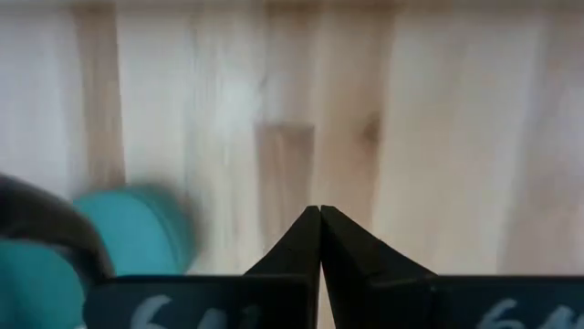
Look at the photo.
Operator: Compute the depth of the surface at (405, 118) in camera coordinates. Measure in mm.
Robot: I'd estimate 196 mm.
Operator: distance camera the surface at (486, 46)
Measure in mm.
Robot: 186 mm, roughly.
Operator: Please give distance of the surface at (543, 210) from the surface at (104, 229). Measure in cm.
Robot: I'd say 31.0 cm.
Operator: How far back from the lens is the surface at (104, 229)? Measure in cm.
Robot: About 21.3 cm from the camera.
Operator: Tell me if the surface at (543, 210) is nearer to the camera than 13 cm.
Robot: No
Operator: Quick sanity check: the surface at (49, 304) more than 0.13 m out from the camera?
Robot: Yes
